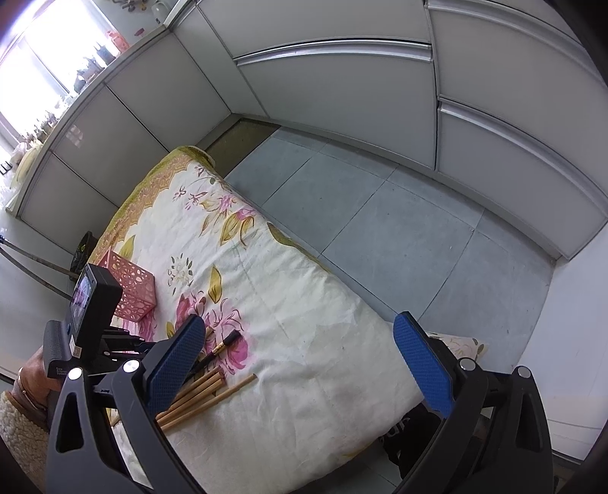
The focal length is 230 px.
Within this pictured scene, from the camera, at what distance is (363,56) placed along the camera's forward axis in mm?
350

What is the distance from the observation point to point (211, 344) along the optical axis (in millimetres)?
250

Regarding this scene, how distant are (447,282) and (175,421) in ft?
1.899

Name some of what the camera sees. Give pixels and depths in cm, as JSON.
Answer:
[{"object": "black chopstick", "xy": [222, 344], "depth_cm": 23.9}, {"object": "floral cloth", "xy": [304, 304], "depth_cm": 22.6}, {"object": "wooden chopsticks", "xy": [201, 393], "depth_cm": 21.8}, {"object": "pink lattice holder", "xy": [133, 283], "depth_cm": 29.6}, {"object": "grey tiled floor", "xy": [380, 213], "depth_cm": 60.4}]

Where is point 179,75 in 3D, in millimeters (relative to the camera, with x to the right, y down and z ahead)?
(-593, -866, 797)

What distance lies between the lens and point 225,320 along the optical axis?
0.256 metres

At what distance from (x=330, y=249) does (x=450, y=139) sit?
0.407m

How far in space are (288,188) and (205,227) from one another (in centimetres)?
47.7

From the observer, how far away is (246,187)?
871 mm

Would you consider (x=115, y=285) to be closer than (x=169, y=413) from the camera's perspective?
Yes

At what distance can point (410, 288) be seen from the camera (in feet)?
1.608

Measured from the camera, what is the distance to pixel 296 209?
723 mm

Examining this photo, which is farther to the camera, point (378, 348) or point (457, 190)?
point (457, 190)

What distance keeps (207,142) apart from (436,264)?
124.7cm

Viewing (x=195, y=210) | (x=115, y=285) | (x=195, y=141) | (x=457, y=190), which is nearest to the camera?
(x=115, y=285)

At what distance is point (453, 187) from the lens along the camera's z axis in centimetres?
49.9

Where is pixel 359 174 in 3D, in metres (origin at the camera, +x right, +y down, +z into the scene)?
(0.188, -0.241, 0.691)

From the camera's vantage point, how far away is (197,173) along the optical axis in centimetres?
44.6
